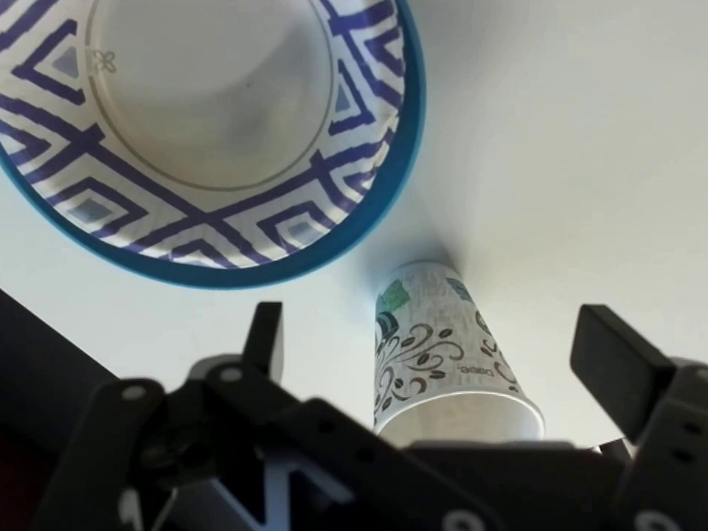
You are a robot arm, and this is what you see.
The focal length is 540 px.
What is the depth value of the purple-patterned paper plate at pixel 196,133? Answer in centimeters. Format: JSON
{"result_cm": 23.5}
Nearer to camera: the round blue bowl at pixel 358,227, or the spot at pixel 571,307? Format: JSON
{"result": "round blue bowl at pixel 358,227"}
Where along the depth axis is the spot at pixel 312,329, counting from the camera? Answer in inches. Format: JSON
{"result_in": 14.9}
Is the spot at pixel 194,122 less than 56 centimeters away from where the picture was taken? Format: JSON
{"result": true}
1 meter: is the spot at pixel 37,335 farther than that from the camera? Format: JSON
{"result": false}
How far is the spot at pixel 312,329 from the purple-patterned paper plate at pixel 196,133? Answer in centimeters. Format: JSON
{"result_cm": 18.1}
